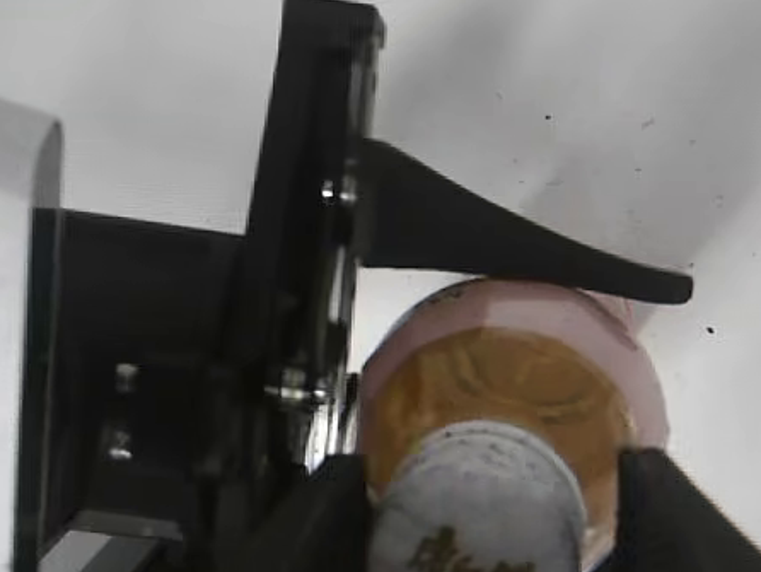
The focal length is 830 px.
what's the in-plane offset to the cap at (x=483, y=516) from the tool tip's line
left 0.1 inches / up 0.3 inches
